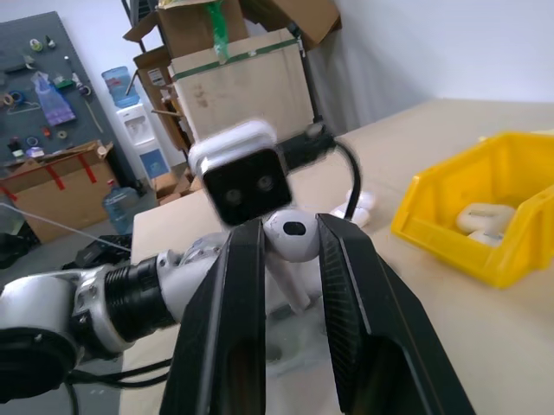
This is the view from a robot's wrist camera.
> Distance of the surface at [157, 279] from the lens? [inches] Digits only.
9.6
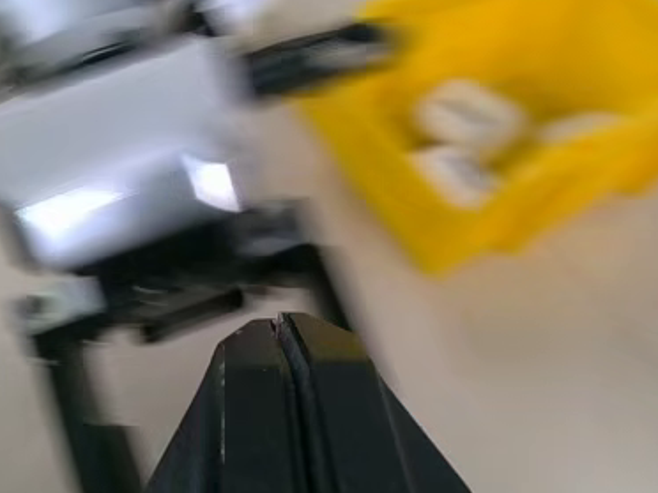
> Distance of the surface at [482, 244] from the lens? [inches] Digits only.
13.0
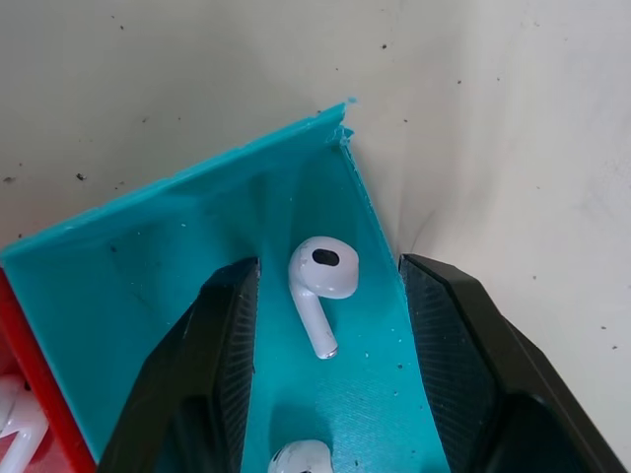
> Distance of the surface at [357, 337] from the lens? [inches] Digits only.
4.3
